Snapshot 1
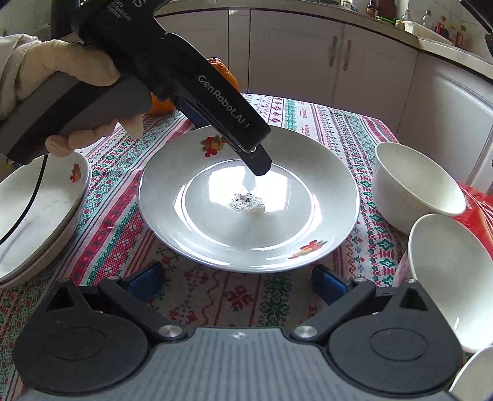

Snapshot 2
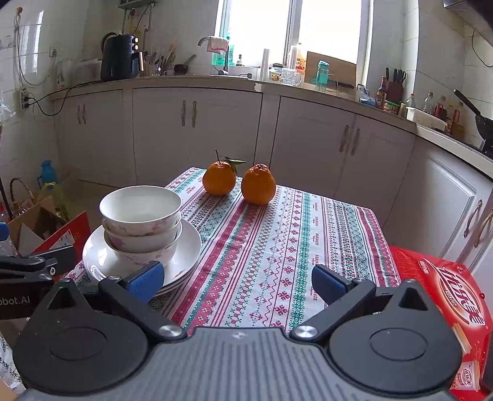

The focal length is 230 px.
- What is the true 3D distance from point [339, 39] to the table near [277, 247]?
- 1.643 m.
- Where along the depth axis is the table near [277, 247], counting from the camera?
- 0.418 m.
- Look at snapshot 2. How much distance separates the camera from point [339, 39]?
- 1.180 m.
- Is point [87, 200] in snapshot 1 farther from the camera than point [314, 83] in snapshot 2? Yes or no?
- No.
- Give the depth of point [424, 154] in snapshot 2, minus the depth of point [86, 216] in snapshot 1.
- 0.629 m.
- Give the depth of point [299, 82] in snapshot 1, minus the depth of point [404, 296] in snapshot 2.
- 0.779 m.
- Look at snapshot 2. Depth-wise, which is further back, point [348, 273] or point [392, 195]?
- Point [392, 195].
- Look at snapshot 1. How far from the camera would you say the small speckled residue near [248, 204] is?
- 0.199 m.
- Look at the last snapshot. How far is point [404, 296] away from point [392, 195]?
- 1.302 m.
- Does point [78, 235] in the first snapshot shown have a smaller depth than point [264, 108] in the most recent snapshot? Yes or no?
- Yes.
